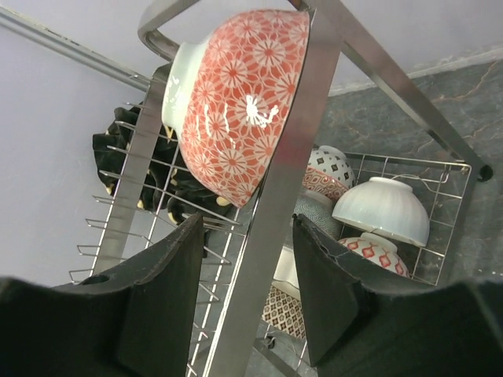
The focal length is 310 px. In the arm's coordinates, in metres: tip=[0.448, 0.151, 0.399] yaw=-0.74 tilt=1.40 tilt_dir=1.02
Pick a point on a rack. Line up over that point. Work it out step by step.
Rack: at (247, 239)
Spot straight below the gripper: (468, 288)
Gap right in the image ≈ -0.016 m
Gap up in the image ≈ -0.001 m
Image right, in the arm's axes = (cos(yaw), sin(yaw)) = (cos(-0.74), sin(-0.74)) = (0.738, -0.674)
Image up, in the arm's axes = (-sin(yaw), cos(yaw)) = (0.674, 0.738)
Move = gap right · image right + gap up · image up = -0.016 · (0.738, -0.674) + (-0.001) · (0.674, 0.738) = (-0.012, 0.010) m
Target = tip + move = (0.448, 0.151) + (-0.012, 0.010) = (0.436, 0.161) m
Distance to move = √((-0.012)² + 0.010²) = 0.016 m
Lined up already (within 0.02 m)? 0.016 < 0.02, so yes
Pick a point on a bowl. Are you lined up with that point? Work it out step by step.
Bowl: at (383, 207)
Spot straight below the gripper: (468, 288)
Gap right in the image ≈ -0.032 m
Gap up in the image ≈ 0.082 m
Image right, in the arm's axes = (cos(yaw), sin(yaw)) = (cos(-0.74), sin(-0.74)) = (0.738, -0.674)
Image up, in the arm's axes = (-sin(yaw), cos(yaw)) = (0.674, 0.738)
Move = gap right · image right + gap up · image up = -0.032 · (0.738, -0.674) + 0.082 · (0.674, 0.738) = (0.032, 0.082) m
Target = tip + move = (0.448, 0.151) + (0.032, 0.082) = (0.480, 0.233) m
Distance to move = √(0.032² + 0.082²) = 0.088 m
Lined up (within 0.02 m)? 0.088 ≥ 0.02, so no
